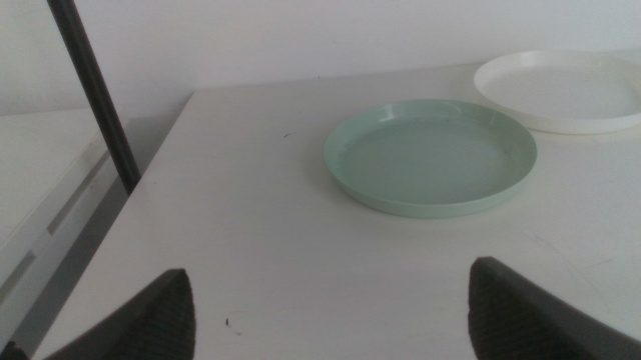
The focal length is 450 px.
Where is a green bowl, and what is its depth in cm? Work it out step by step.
Position in the image: (431, 158)
Edges: (325, 158), (535, 158)
Apparent span = 535 - 325 = 210 px
True span ~ 18.7 cm
Distance from the camera = focal length * true span / apparent span = 450 * 18.7 / 210 = 40.1 cm
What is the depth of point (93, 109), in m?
0.43
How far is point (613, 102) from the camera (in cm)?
49.0
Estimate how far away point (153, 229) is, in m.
0.40
